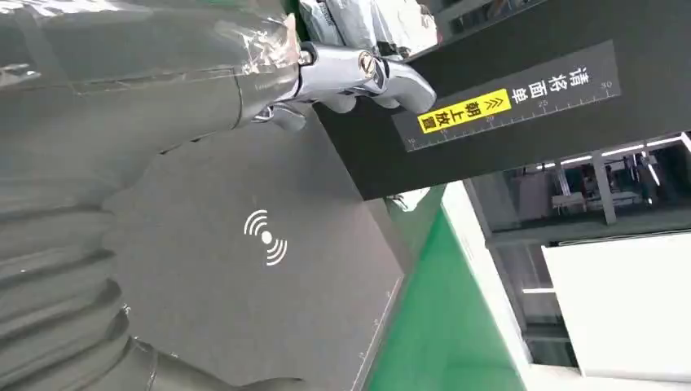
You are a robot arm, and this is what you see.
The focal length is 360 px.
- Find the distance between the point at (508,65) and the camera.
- Roughly 316 millimeters.
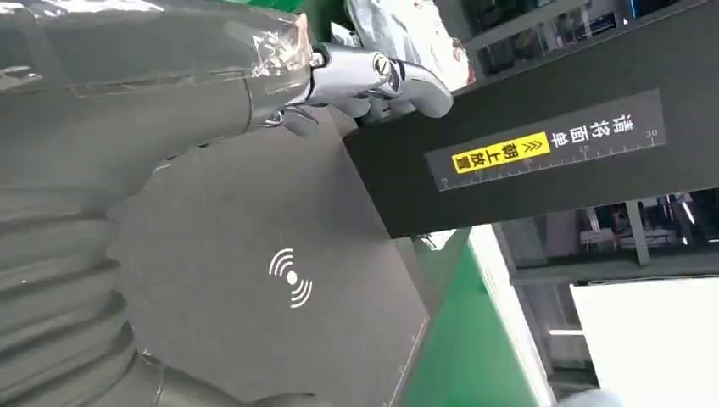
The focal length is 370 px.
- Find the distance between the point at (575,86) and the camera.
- Roughly 303 millimeters.
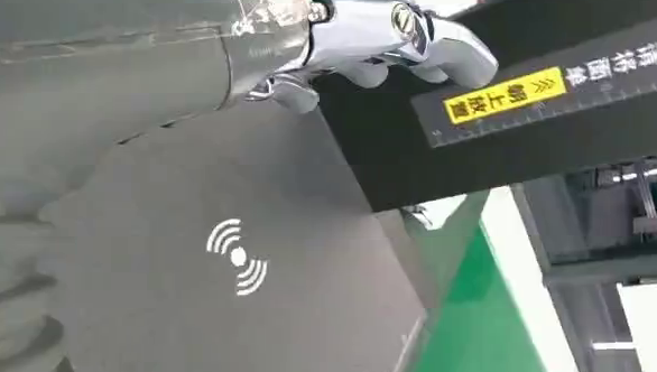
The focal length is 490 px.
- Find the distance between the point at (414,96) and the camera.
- Roughly 397 millimeters.
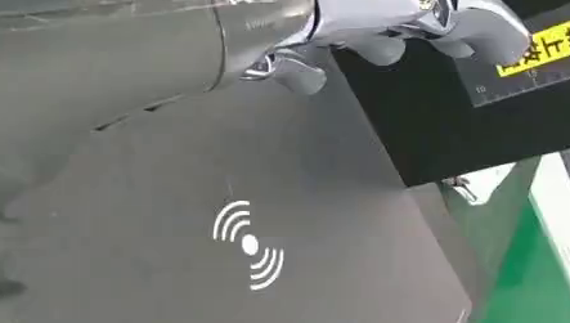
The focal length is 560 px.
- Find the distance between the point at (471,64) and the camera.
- Roughly 371 millimeters.
